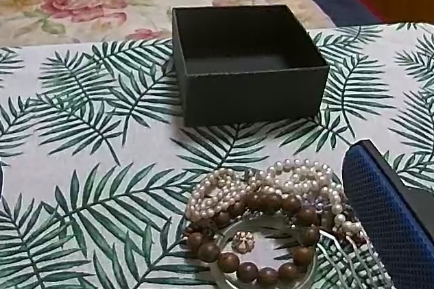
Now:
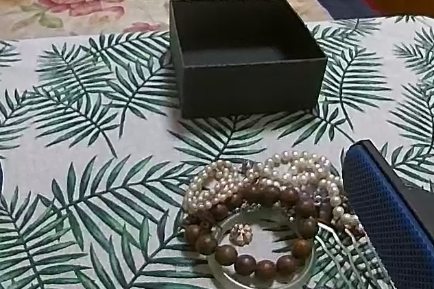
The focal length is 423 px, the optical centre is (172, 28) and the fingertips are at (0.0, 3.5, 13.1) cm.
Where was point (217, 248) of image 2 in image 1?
[219, 256]
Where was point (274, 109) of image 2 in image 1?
[276, 117]
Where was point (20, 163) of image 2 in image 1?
[24, 170]
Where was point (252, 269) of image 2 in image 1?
[254, 276]
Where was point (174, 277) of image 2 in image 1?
[177, 284]
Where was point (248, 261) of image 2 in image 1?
[250, 269]
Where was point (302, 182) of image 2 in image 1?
[304, 190]
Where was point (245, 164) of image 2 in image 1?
[247, 172]
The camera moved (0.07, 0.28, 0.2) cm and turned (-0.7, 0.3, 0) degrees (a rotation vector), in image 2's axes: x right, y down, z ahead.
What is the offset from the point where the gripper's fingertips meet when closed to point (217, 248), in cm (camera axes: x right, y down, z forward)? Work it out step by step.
Same point in image 1: (219, 256)
Lens distortion: too large to triangulate
Depth by eye ≈ 23.1 cm
Right of the camera ≈ 2.7 cm
Down from the camera ≈ 13.4 cm
From the fingertips = (right, down, depth) - fingertips = (2.7, 13.4, 23.1) - (0.0, 3.5, 13.1) = (2.7, 9.9, 10.0) cm
Would the fingertips close on that exact spot? no
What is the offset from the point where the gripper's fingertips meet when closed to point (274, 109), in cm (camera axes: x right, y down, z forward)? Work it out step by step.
Same point in image 1: (276, 117)
Lens distortion: small
With the camera's turn undone = (276, 117) rotated by (0.7, -0.3, 0) degrees = (273, 112)
Parallax in y = 112 - 109 = 3 px, too small to triangulate
Depth by eye ≈ 36.7 cm
Right of the camera ≈ 9.2 cm
Down from the camera ≈ 7.2 cm
From the fingertips = (right, down, depth) - fingertips = (9.2, 7.2, 36.7) - (0.0, 3.5, 13.1) = (9.2, 3.7, 23.6) cm
Would the fingertips close on that exact spot? no
